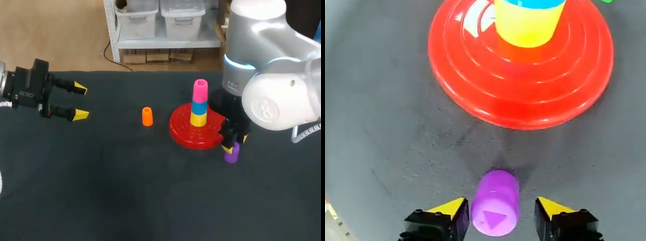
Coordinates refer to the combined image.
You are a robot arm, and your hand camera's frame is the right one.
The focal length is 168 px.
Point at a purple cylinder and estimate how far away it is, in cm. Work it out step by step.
Location: (494, 193)
Endpoints: (472, 203), (519, 203)
Size in pixels = 519 − 472 = 47 px
Actual size ≈ 3.1 cm
Distance from the camera = focal length × actual size / size in pixels = 168 × 3.1 / 47 = 11.1 cm
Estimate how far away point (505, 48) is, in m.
0.118
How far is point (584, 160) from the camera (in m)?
0.144
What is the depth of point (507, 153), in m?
0.145
